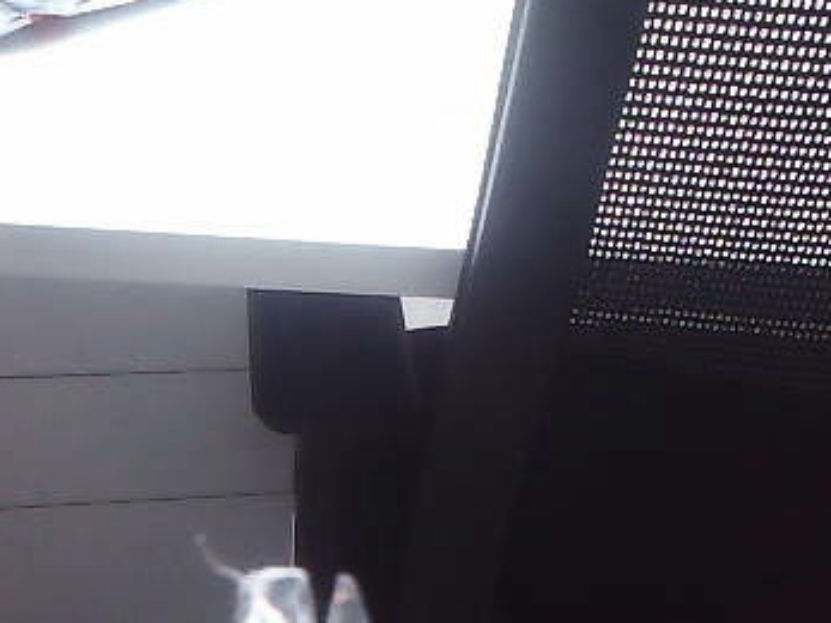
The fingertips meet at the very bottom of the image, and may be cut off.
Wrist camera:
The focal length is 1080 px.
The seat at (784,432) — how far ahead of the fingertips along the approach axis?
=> 10.2 inches more.
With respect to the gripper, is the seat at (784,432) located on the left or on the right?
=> I'm going with right.
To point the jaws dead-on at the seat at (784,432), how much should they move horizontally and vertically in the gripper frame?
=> You'd move 5.8 inches right and 8.2 inches down.
